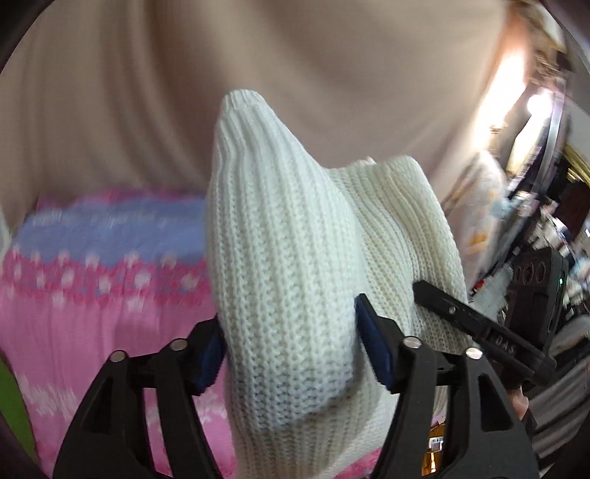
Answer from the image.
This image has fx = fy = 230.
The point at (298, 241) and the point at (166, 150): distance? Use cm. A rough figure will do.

54 cm.

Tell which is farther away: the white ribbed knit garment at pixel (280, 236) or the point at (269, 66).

The point at (269, 66).

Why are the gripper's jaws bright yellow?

The gripper's jaws aren't yellow; they are black, with dark blue pads at the tips.

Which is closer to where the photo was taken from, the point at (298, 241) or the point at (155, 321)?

The point at (298, 241).

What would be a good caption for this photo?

A black gripper lifts a soft, off-white knit in front of pink and blue patterned fabric.

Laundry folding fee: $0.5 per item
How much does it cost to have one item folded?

$0.5 per item

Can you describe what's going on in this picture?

A black two-fingered gripper is holding up a bunched piece of pale knitted fabric in the middle of the view. Behind it are pink and blue patterned cloth and a plain beige surface, with a brightly lit, cluttered area on the right. Another dark mechanical device reaches in from the right beside the knit.

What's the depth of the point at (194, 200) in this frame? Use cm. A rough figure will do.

58 cm.

